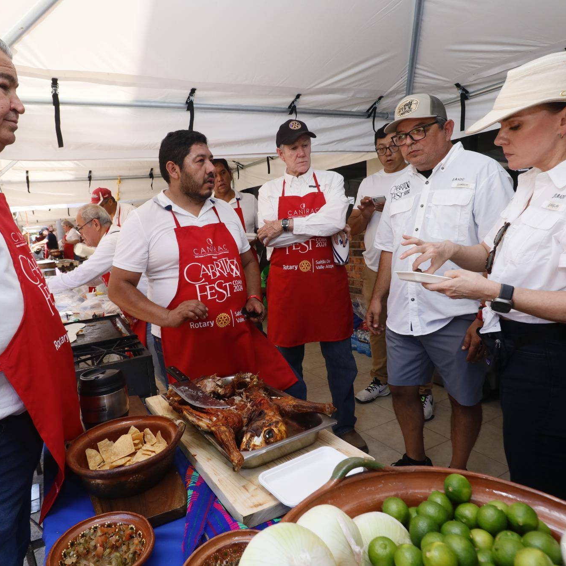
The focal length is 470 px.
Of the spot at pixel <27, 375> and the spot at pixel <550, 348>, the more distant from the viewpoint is the spot at pixel <550, 348>.
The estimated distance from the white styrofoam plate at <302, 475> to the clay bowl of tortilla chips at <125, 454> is forty-one centimetres.
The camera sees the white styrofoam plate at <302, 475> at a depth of one hundred four centimetres.
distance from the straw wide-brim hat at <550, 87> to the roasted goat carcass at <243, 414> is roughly one hundred thirteen centimetres
